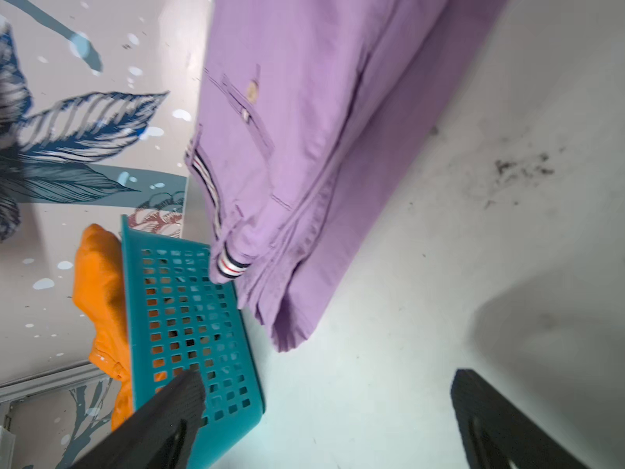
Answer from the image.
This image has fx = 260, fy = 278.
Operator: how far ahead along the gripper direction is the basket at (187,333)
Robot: 116mm or so.
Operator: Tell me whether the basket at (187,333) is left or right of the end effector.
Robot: left
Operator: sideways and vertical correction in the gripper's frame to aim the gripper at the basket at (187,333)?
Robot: Move the gripper 128mm left and 99mm down.
